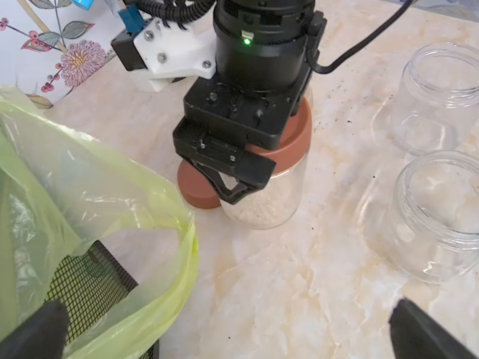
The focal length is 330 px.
Operator: Would a move to the left bring the gripper in line with the jar at (x=419, y=131)? Format: JSON
Robot: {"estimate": false}
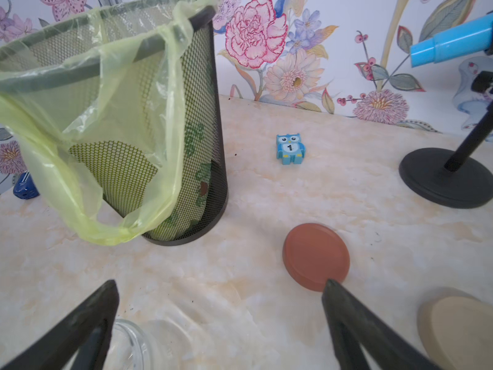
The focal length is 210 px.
Operator: Would a move to the left bring the gripper in line with the blue owl toy? Format: JSON
Robot: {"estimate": false}
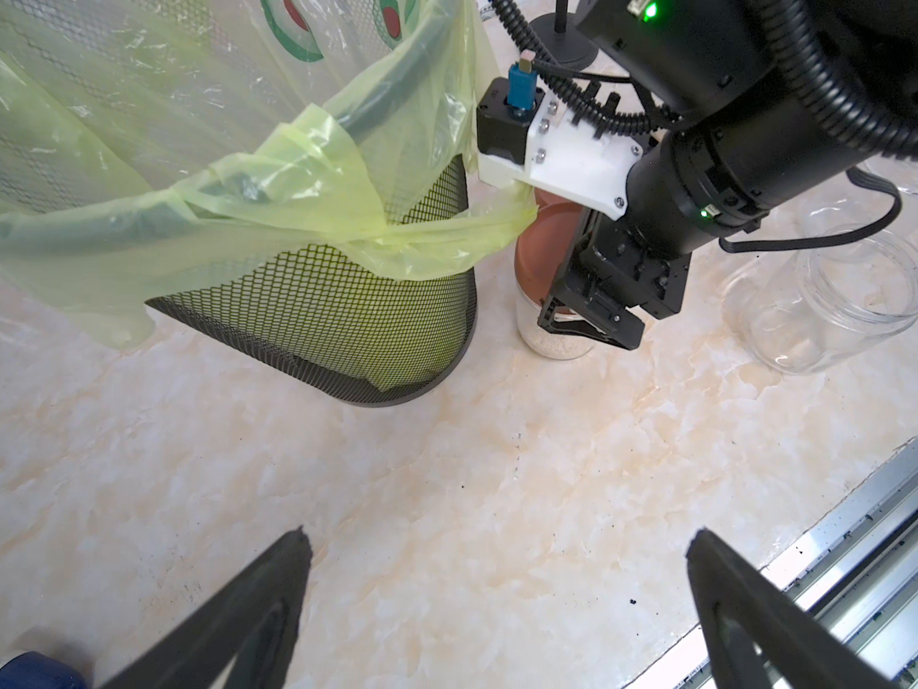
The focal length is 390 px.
Operator: Would a move to the left bring the gripper in line with the jar at (x=827, y=307)? Format: JSON
Robot: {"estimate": false}
